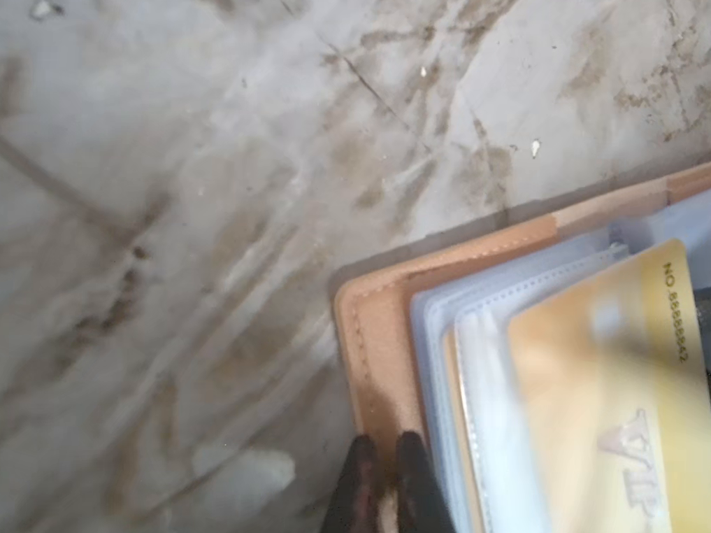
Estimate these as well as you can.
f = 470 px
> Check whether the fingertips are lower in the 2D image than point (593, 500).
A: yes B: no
B
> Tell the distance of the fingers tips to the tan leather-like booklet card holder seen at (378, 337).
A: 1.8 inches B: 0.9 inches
B
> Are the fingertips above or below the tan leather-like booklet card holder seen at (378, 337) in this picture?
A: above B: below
B
